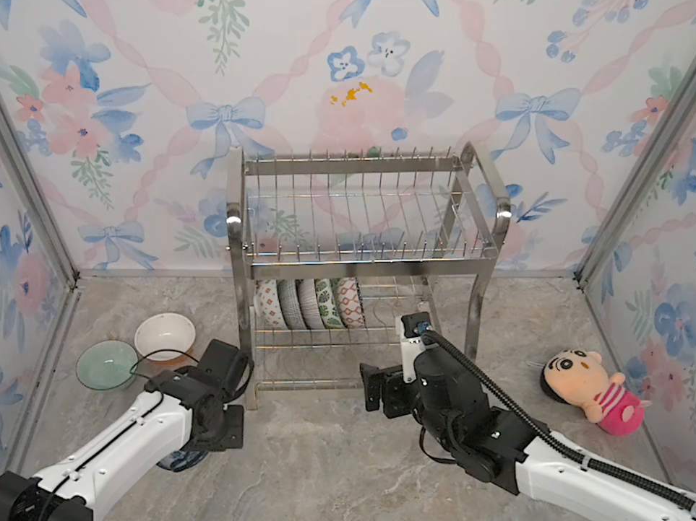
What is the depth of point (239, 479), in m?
0.927
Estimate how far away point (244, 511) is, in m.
0.888
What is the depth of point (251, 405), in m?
1.003
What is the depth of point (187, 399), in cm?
61.7
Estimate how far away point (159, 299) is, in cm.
118.2
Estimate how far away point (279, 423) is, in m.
0.993
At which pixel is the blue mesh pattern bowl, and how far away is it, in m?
(350, 303), 1.024 m
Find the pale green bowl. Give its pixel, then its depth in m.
(104, 362), 1.028 m
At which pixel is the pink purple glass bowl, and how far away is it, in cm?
(311, 310), 102.3 cm
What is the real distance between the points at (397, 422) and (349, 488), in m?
0.158
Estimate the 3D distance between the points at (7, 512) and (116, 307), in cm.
77.9
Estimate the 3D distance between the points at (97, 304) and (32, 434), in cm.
31.2
